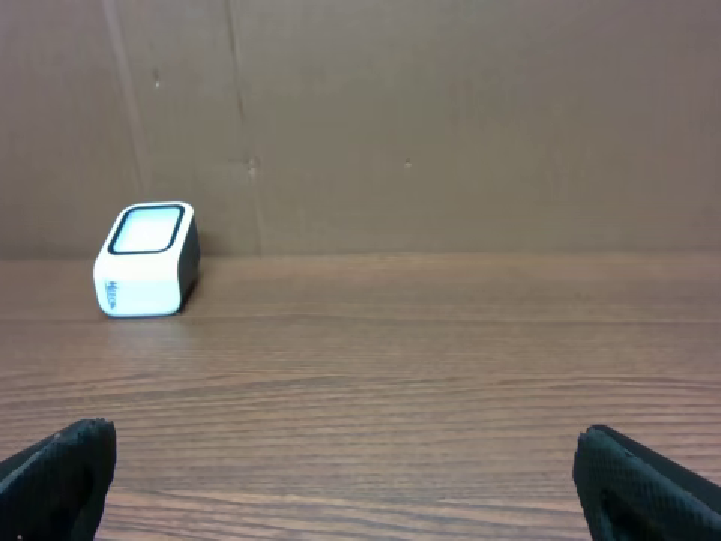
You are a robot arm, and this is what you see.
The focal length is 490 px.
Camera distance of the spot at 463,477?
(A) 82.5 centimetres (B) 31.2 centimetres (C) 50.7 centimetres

(B) 31.2 centimetres

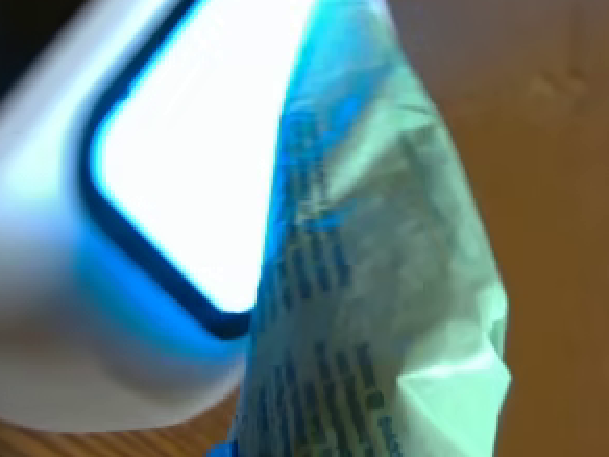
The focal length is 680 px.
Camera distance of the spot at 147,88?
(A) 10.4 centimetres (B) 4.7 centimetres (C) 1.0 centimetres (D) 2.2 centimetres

(A) 10.4 centimetres

